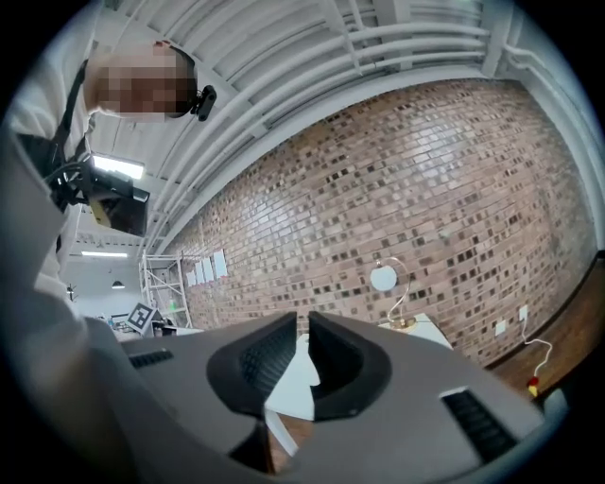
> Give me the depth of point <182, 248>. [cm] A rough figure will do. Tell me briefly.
The z-distance from the camera to point <182, 248> is 200 cm.
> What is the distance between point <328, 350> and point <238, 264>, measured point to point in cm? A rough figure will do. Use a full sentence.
Point <238, 264> lies at a distance from point <328, 350> of about 141 cm.
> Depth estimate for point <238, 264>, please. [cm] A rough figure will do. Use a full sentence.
As far as I can tell, point <238, 264> is 132 cm from the camera.
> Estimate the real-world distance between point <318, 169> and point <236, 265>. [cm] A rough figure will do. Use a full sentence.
In the real scene, point <318, 169> and point <236, 265> are separated by 115 cm, point to point.
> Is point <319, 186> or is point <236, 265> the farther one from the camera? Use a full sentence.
Checking point <319, 186> against point <236, 265>, the farther from the camera turns out to be point <236, 265>.
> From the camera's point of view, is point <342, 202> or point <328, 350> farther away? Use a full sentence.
Comparing point <328, 350> with point <342, 202>, the object at greater depth is point <342, 202>.
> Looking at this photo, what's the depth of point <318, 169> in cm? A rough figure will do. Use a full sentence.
In this image, the depth of point <318, 169> is roughly 102 cm.
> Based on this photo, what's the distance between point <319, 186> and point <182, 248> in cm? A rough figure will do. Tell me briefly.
The Euclidean distance from point <319, 186> to point <182, 248> measures 243 cm.
